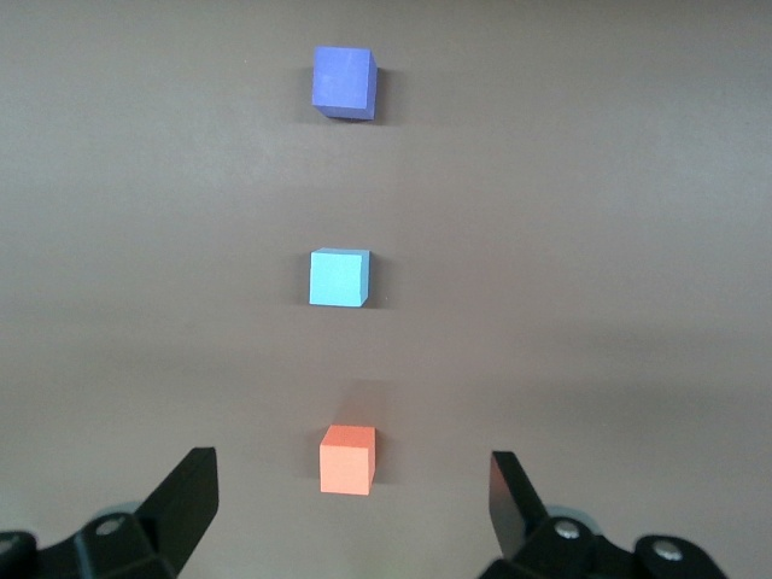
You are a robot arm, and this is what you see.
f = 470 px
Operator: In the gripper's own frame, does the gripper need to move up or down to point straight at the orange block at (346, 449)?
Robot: down
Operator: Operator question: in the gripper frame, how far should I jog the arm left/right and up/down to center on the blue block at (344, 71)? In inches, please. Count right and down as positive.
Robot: [-1.3, -9.9]
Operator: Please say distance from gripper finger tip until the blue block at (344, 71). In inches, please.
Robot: 17.4
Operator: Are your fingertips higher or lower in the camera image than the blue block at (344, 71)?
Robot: lower
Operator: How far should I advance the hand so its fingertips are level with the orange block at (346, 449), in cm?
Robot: 38.6
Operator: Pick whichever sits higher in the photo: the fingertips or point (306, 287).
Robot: point (306, 287)
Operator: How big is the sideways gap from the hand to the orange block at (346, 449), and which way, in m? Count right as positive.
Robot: -0.037
